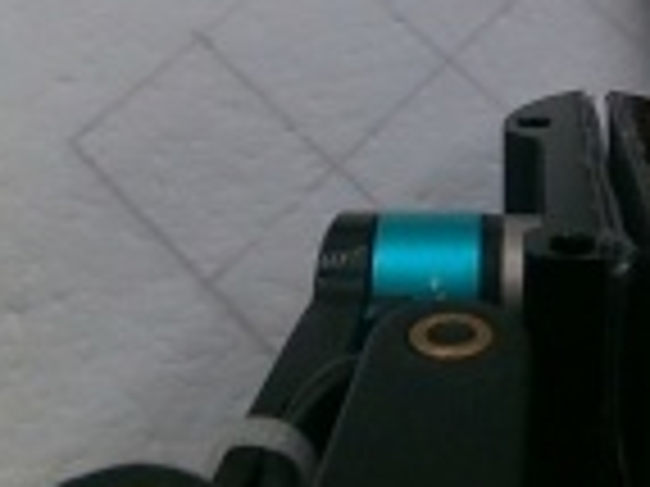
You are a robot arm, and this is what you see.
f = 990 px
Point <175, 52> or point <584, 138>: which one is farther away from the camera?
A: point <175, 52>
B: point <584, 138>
A
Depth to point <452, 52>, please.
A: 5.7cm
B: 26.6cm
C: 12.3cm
C
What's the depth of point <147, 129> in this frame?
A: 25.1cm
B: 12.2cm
B
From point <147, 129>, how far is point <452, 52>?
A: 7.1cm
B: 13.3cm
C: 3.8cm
C
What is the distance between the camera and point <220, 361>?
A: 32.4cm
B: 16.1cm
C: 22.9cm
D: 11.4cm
D
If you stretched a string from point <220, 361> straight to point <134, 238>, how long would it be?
1.7cm
